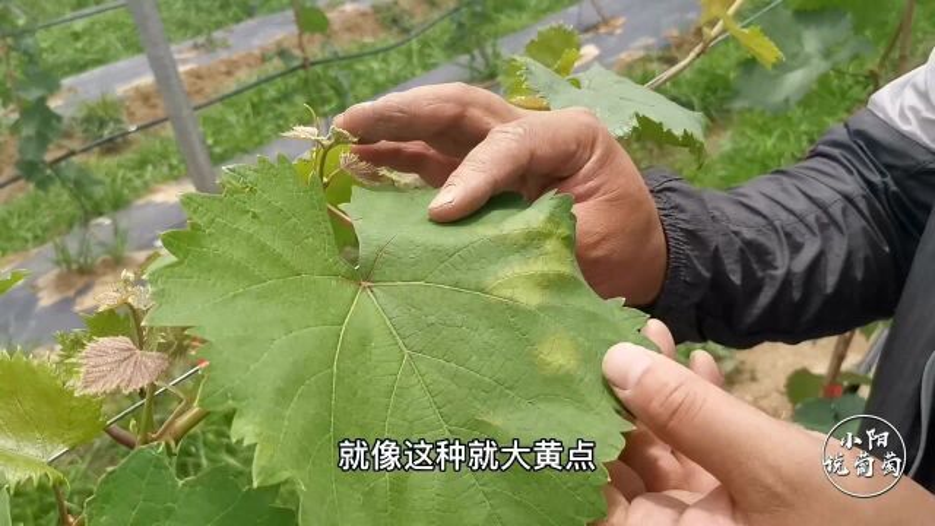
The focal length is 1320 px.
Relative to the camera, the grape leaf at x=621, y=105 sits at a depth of 77 cm.
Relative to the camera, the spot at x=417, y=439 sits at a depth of 54 cm.
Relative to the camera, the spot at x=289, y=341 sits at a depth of 54 cm.
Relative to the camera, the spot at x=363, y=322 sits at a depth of 56 cm.
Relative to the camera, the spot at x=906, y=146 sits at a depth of 84 cm.
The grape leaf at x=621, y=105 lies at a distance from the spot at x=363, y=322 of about 28 cm.
